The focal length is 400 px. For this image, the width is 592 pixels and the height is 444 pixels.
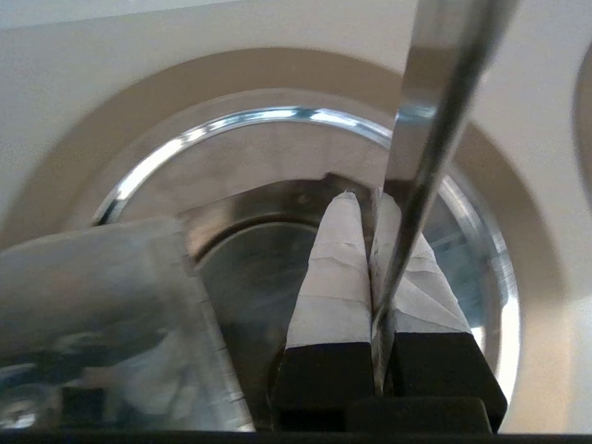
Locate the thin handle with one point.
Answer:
(428,155)

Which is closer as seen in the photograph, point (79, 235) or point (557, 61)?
point (79, 235)

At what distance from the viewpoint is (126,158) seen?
0.223 meters

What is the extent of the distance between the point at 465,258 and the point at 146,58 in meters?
0.221

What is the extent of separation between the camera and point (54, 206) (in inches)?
8.62

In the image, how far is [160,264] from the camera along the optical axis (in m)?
0.202

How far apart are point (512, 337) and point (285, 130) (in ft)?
0.579

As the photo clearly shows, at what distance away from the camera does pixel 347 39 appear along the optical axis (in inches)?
10.21

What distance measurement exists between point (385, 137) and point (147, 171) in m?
0.138

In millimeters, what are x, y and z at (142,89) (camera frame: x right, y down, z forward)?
(-87, -76, 239)

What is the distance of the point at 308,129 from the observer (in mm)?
239

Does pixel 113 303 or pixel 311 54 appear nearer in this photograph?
pixel 113 303

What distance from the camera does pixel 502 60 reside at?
0.263 meters

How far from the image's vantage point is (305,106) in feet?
0.790

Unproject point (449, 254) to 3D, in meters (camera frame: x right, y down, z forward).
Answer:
(0.090, 0.019, 0.228)

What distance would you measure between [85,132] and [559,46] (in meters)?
0.315

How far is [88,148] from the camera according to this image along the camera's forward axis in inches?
8.98
